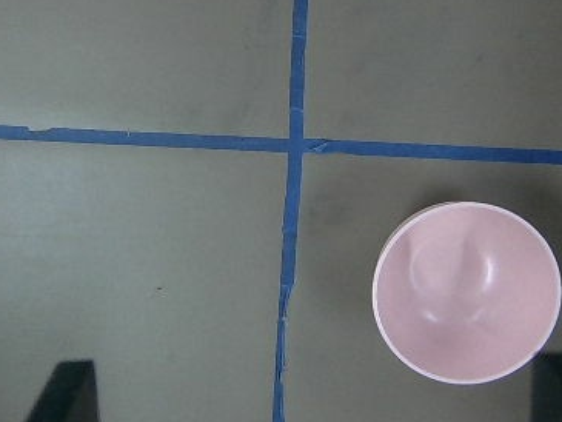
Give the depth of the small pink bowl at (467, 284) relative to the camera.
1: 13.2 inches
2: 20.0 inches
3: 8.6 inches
2
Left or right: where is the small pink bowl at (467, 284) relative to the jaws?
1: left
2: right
2
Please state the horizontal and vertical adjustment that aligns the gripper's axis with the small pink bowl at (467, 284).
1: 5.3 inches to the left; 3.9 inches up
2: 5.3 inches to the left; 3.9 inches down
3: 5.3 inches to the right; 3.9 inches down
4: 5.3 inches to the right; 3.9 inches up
3
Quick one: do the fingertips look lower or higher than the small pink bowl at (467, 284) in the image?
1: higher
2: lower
2
